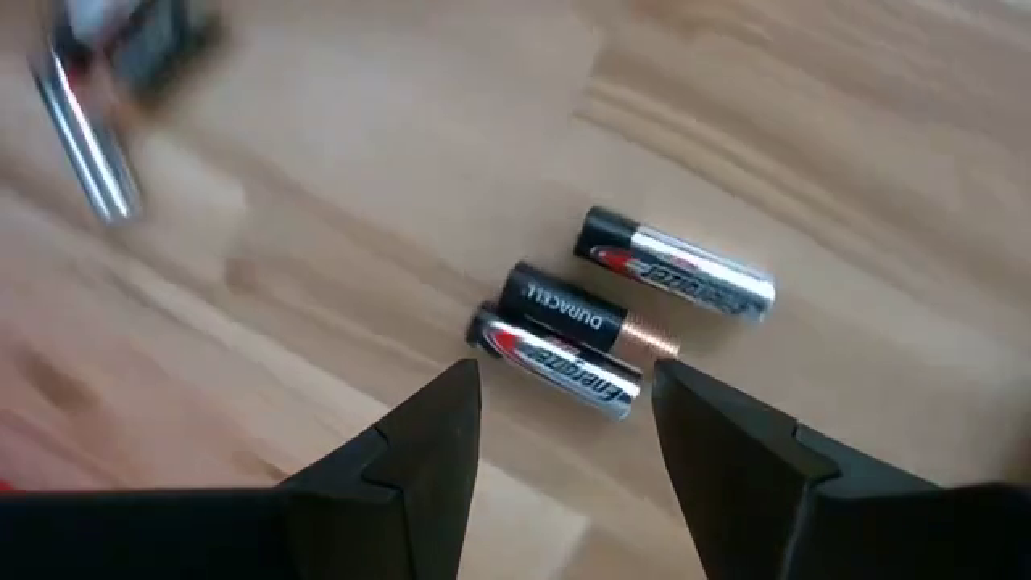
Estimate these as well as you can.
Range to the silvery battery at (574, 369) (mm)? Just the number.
141
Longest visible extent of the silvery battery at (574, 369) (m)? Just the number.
0.048
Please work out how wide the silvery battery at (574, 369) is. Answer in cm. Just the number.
1.3
